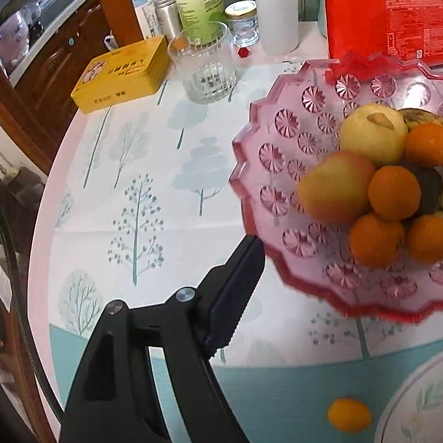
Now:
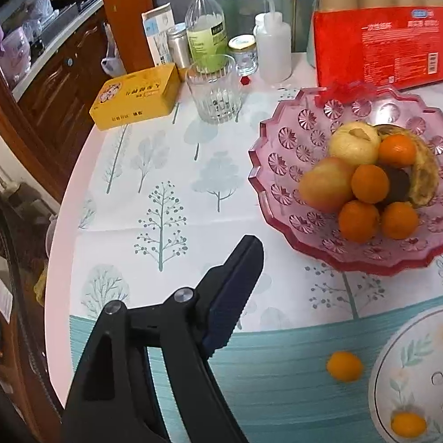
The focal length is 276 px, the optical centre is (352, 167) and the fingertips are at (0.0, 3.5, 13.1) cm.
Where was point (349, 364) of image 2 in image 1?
[355, 412]
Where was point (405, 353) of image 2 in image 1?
[422, 396]
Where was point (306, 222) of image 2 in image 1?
[305, 238]
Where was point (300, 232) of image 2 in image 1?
[296, 257]
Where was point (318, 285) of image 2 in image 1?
[321, 315]
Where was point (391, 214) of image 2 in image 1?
[418, 231]
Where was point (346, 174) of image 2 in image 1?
[361, 176]
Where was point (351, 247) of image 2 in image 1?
[365, 275]
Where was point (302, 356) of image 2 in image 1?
[298, 400]
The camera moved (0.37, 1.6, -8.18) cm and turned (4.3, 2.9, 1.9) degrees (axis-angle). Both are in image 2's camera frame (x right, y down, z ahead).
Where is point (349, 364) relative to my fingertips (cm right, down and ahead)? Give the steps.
Same point in image 1: (355, 412)
Lens distortion: too large to triangulate
Depth ≈ 21.5 cm
Right of the camera ≈ -0.2 cm
Down from the camera ≈ 18.8 cm
Offset = (right, down, depth) - fingertips = (-0.2, 18.8, 21.5) - (0.0, 3.5, 13.1) = (-0.2, 15.3, 8.4) cm
Between the fingers? no
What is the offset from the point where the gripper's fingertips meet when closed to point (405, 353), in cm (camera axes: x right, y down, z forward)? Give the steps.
Same point in image 1: (422, 396)
Lens distortion: too large to triangulate
Depth ≈ 24.9 cm
Right of the camera ≈ 5.8 cm
Down from the camera ≈ 20.4 cm
Offset = (right, down, depth) - fingertips = (5.8, 20.4, 24.9) - (0.0, 3.5, 13.1) = (5.8, 16.9, 11.8) cm
Between the fingers? no
